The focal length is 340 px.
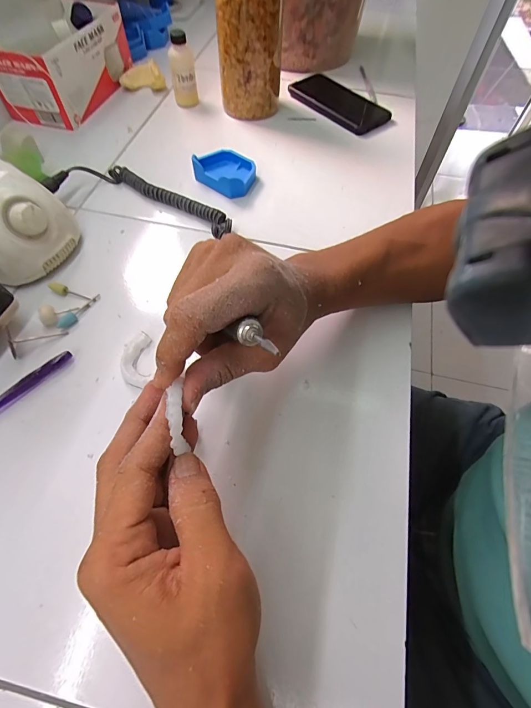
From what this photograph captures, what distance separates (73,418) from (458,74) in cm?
161.7

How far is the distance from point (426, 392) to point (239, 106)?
21.16 inches

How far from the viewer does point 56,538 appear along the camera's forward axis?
24.6cm

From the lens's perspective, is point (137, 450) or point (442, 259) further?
point (442, 259)

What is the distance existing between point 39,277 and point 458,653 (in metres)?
0.626

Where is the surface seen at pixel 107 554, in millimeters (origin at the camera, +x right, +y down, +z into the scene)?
(-72, 92, 156)

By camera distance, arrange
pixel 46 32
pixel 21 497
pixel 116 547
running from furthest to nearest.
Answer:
pixel 46 32, pixel 21 497, pixel 116 547

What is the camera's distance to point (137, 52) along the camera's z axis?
0.631 m

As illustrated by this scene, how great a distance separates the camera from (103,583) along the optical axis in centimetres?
15.1

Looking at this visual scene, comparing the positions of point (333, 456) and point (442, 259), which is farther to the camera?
point (442, 259)

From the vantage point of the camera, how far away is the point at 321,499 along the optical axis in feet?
0.851

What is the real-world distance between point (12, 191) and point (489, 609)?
1.880 ft

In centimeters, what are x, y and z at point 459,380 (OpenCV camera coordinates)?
(68.9, 9.4, 121.7)

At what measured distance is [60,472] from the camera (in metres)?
0.266

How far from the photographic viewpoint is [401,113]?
0.524 metres

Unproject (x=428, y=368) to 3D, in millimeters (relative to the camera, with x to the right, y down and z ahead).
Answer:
(586, 53, 1227)

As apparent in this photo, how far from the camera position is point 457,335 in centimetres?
115.4

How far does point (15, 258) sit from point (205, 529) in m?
0.320

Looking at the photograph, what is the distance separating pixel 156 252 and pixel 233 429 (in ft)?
0.737

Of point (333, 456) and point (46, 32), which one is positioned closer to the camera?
point (333, 456)

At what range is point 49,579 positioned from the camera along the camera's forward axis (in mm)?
233

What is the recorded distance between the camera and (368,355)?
325mm

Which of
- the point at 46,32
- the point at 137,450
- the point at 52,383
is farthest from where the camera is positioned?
the point at 46,32
